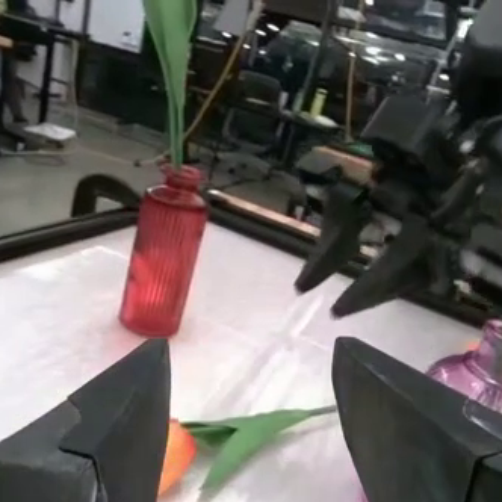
If you flipped this picture across its vertical axis, on which side of the orange tulip at <180, 445> would the ribbed purple vase at <486, 372> be: left or right? Answer in JSON. Answer: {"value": "left"}
For someone standing across from the camera and looking straight back at it, is the ribbed purple vase at <486, 372> to the left or right of the orange tulip at <180, 445>? Answer in JSON. Answer: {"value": "left"}
